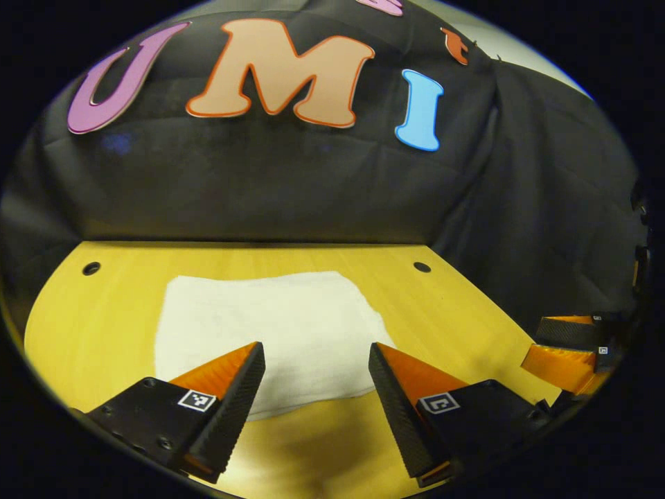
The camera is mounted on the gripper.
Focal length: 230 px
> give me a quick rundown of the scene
A wrist or hand-held camera looks over a yellow-tan table with a white cloth lying on it. Two black and orange gripper fingers reach in from the bottom, and part of another similar gripper shows at the right. Behind the table hangs a dark backdrop with big colorful letters on it.
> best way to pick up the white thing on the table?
Pinch an edge and lift gently.
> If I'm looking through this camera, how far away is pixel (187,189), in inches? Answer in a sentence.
I'd estimate 13.7 inches.
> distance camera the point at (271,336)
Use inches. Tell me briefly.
About 11.3 inches.
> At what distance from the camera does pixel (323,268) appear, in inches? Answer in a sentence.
Its depth is about 18.4 inches.
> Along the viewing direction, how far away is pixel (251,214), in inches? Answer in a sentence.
I'd say 16.9 inches.
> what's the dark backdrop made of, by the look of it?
Black fabric.
